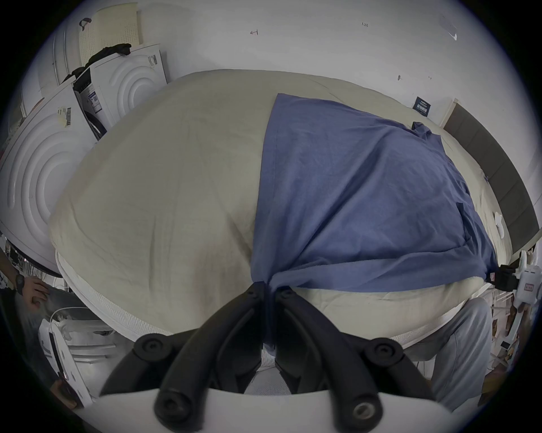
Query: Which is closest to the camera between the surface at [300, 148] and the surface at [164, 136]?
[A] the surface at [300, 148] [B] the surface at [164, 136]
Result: A
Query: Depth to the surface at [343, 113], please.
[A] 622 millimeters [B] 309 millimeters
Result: B
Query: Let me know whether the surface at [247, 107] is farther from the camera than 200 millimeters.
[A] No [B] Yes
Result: B
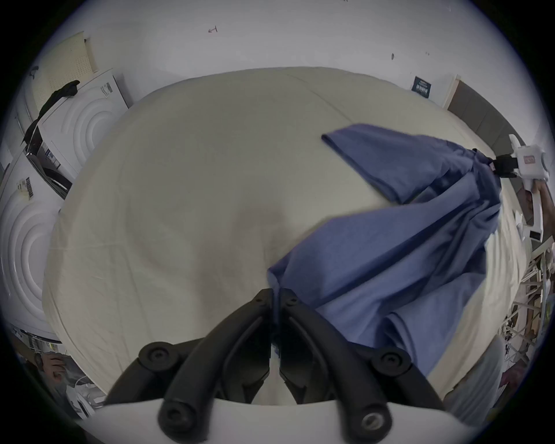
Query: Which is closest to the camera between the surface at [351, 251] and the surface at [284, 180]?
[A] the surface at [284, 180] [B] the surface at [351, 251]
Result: B
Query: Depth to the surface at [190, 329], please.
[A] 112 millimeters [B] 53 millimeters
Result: A
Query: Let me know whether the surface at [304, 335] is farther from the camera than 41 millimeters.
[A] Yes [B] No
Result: A
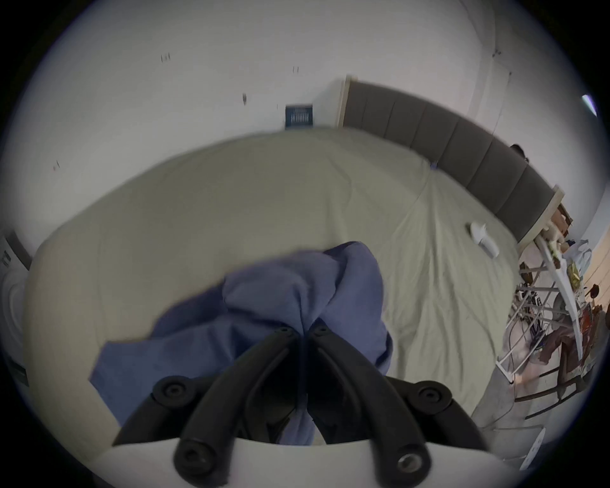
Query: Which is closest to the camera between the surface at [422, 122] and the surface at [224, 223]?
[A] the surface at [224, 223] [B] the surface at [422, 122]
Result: A
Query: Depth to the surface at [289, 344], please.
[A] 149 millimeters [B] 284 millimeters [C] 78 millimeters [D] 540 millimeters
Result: C
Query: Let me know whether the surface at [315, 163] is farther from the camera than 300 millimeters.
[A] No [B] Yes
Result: B
